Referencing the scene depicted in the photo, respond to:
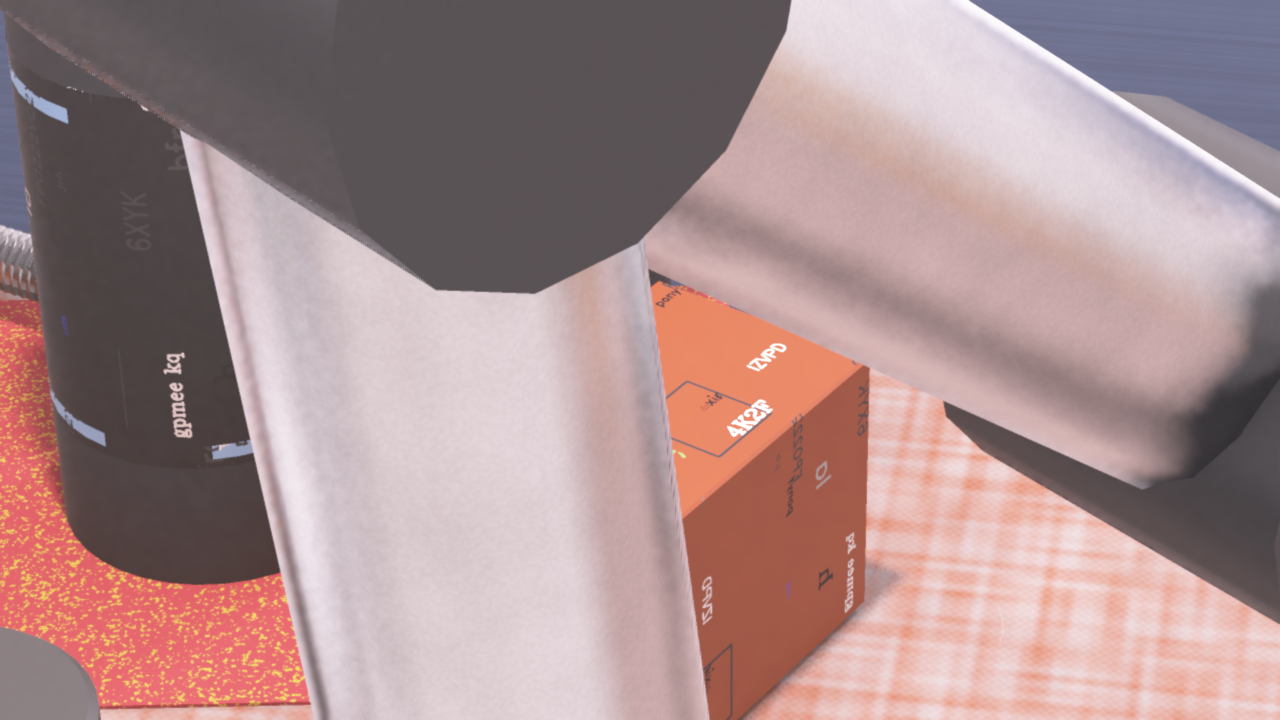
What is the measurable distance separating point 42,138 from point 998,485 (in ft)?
0.96

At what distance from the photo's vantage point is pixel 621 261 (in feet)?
1.70

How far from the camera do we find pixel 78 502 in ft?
3.40

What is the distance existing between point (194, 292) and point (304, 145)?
0.53 m

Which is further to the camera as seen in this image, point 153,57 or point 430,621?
point 430,621

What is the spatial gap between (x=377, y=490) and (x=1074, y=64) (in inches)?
37.11

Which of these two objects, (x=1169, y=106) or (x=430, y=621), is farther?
(x=1169, y=106)

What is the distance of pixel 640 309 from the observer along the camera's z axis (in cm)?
52.6

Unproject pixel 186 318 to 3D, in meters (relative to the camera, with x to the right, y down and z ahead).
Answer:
(-0.120, -0.011, 0.980)

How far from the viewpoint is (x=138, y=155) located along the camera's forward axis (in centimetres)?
95.3

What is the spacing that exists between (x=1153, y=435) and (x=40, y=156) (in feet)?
1.33

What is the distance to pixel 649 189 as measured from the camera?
48.9cm

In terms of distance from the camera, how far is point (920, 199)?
562 millimetres

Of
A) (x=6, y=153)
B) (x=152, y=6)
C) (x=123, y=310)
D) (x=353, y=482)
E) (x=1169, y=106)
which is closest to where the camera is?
(x=152, y=6)

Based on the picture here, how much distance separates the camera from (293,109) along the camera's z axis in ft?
1.47

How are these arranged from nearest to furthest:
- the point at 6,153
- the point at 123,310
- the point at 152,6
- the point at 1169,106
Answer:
the point at 152,6
the point at 1169,106
the point at 123,310
the point at 6,153

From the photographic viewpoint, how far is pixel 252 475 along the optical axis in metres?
1.01

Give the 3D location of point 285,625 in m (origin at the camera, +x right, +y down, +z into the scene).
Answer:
(-0.097, 0.073, 1.013)

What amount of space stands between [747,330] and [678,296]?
0.03 m

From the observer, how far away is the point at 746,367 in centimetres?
96.9

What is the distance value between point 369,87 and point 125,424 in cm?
56.9

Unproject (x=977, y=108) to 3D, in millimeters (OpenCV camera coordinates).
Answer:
(52, -39, 569)
